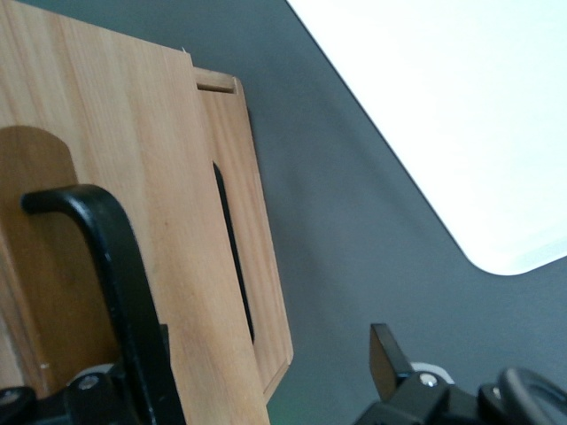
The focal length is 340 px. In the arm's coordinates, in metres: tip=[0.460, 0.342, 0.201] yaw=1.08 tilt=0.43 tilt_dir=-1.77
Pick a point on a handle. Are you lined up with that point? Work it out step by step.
Handle: pixel (120, 266)
Where the gripper would land: (365, 214)
Offset right in the image ≈ -0.023 m
Offset up in the image ≈ 0.048 m (measured in the arm's xy plane; from this camera angle, the point appears below the landing spot)
Image right, in the arm's axes = (cos(yaw), sin(yaw)) = (cos(1.08), sin(1.08)) = (0.471, 0.882)
Image up, in the arm's axes = (-sin(yaw), cos(yaw)) = (-0.882, 0.471)
Move = offset right · image right + offset up · image up = -0.023 · (0.471, 0.882) + 0.048 · (-0.882, 0.471) = (-0.053, 0.002) m
Goal = tip + move = (0.460, 0.342) + (-0.053, 0.002) = (0.407, 0.344) m
Distance to move = √((-0.053)² + 0.002²) = 0.053 m
Lined up (within 0.02 m)? 0.053 ≥ 0.02, so no
